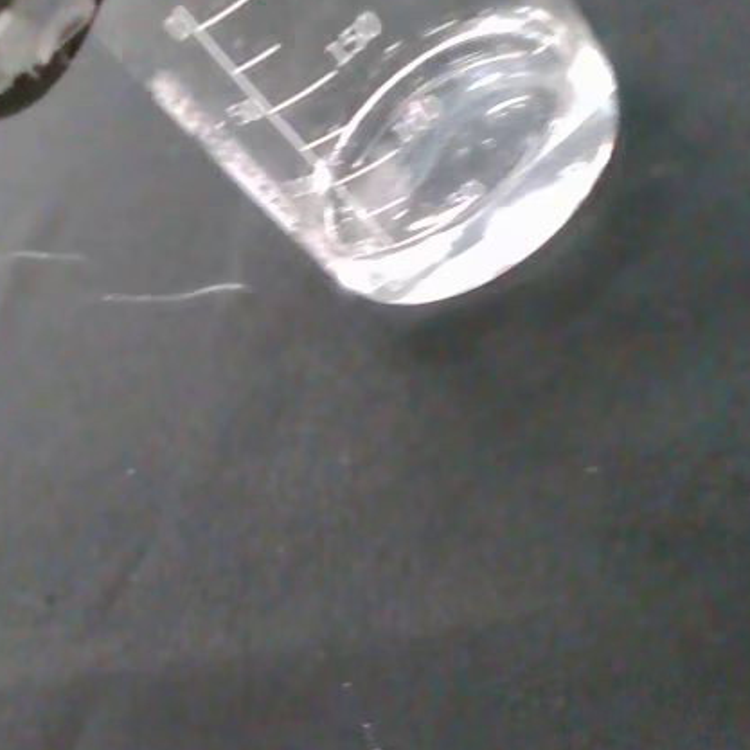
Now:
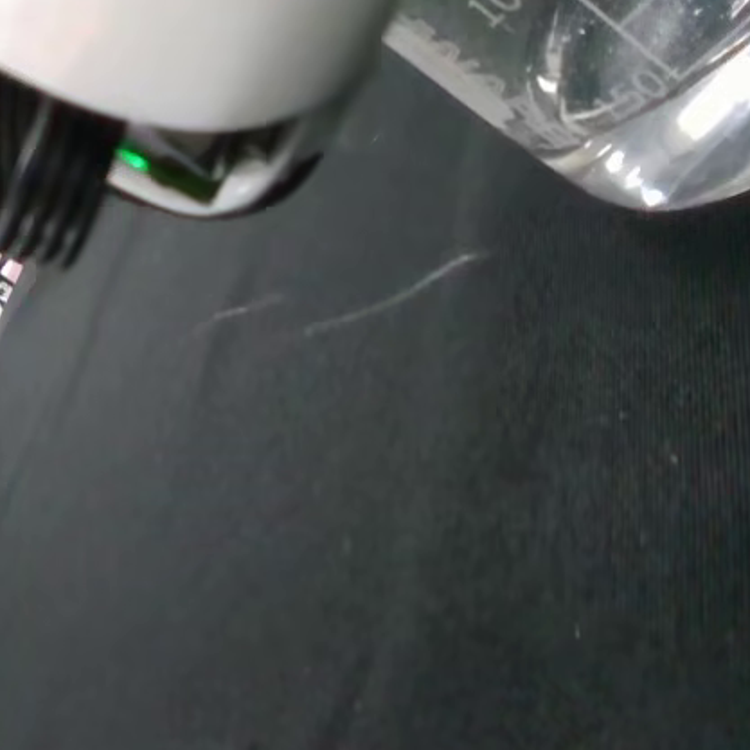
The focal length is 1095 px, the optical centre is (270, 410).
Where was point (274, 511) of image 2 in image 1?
[71, 435]
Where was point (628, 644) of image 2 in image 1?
[303, 559]
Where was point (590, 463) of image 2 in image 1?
[297, 451]
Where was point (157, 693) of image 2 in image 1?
out of view
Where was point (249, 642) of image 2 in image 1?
[47, 527]
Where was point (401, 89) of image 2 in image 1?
hidden
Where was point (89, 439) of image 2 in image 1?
out of view
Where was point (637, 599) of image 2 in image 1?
[311, 536]
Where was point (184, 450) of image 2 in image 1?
out of view
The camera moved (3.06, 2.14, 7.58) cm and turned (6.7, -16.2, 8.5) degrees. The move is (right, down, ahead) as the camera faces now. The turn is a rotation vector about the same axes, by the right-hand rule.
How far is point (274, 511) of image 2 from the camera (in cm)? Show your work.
Same point in image 1: (71, 435)
Lens distortion: small
With the camera's turn undone = (71, 435) rotated by (-6.7, 16.2, -8.5) degrees = (397, 570)
Shift in x = 397 − 274 = 123 px
Pixels from centre = 397 − 270 = 127 px
Depth = (focal length × move right − pixels from centre × move ahead) / shift = (1095 × 3.06 − 127 × 7.58) / 123 = (3350.7 − 962.66) / 123 = 2388.04 / 123 = 19.4 cm
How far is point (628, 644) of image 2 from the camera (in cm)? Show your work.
Same point in image 1: (303, 559)
Lens distortion: small
With the camera's turn undone = (303, 559) rotated by (-6.7, 16.2, -8.5) degrees = (662, 673)
Shift in x = 662 − 628 = 34 px
Pixels from centre = 662 − 270 = 392 px
Depth = (focal length × move right − pixels from centre × move ahead) / shift = (1095 × 3.06 − 392 × 7.58) / 34 = (3350.7 − 2971.36) / 34 = 379.34 / 34 = 11.2 cm
